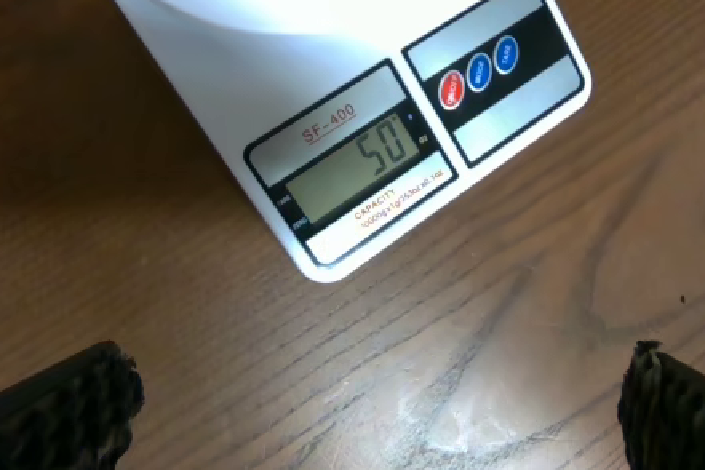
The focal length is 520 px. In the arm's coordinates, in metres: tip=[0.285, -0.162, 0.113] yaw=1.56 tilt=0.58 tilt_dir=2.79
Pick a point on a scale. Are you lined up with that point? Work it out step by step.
Scale: pixel (374, 71)
Where the gripper would land: (319, 305)
Gap right in the image ≈ 0.017 m
Gap up in the image ≈ 0.090 m
Image right, in the arm's axes = (cos(yaw), sin(yaw)) = (cos(1.56), sin(1.56)) = (0.011, 1.000)
Image up, in the arm's axes = (-sin(yaw), cos(yaw)) = (-1.000, 0.011)
Move = gap right × image right + gap up × image up = 0.017 × (0.011, 1.000) + 0.090 × (-1.000, 0.011) = (-0.090, 0.018) m
Target = tip + move = (0.285, -0.162) + (-0.090, 0.018) = (0.195, -0.144) m
Length of the move = √((-0.090)² + 0.018²) = 0.092 m
Lined up (within 0.02 m)? 0.092 ≥ 0.02, so no
